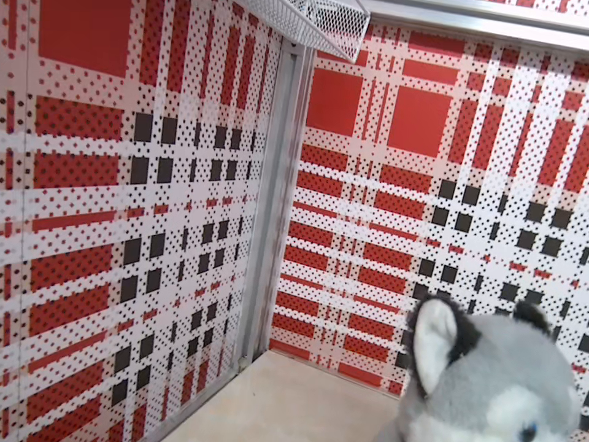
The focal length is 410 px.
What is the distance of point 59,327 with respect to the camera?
0.340 m

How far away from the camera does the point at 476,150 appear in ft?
1.620

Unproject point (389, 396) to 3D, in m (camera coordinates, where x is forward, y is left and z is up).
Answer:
(0.532, -0.131, -0.223)

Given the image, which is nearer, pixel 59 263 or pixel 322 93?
pixel 59 263

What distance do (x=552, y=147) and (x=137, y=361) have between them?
50.8 centimetres

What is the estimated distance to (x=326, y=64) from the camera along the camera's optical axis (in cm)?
55.5

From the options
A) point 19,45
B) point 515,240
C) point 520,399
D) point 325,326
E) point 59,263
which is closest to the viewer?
point 520,399

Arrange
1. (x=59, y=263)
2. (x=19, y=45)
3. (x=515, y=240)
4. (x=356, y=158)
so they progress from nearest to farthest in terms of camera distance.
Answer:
(x=19, y=45), (x=59, y=263), (x=515, y=240), (x=356, y=158)

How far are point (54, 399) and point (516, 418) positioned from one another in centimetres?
34.3

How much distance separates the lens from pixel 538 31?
0.431 m

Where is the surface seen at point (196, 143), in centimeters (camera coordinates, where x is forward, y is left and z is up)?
(43.6, 9.3, 7.0)

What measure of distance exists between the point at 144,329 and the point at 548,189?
476 mm

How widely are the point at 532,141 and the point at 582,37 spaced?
0.358ft

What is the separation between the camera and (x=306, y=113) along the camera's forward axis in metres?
0.573

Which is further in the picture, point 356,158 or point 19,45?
point 356,158

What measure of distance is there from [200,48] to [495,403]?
37.1 centimetres

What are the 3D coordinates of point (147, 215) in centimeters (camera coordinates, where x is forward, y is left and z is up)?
(39.8, 12.9, 0.2)

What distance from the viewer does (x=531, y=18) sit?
429 mm

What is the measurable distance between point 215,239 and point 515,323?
352 mm

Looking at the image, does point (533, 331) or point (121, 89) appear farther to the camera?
point (121, 89)

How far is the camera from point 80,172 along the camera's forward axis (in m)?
0.326

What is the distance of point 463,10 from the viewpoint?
0.458 m

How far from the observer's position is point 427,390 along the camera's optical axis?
0.741ft
